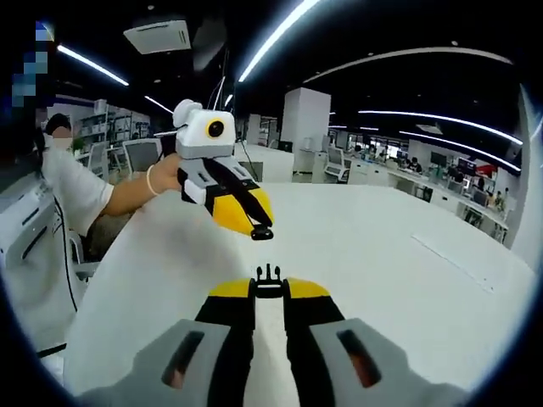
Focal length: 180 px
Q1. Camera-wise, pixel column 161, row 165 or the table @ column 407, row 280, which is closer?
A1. The table @ column 407, row 280 is in front.

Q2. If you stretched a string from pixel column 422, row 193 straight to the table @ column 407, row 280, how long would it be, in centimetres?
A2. It's about 334.9 centimetres.

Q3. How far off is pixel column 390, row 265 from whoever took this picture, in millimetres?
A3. I'd say 220 millimetres.

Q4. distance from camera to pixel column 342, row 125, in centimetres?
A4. Close to 507.6 centimetres.

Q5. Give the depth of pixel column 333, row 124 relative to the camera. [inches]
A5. Approximately 205.8 inches.

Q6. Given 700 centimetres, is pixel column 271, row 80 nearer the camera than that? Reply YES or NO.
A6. YES

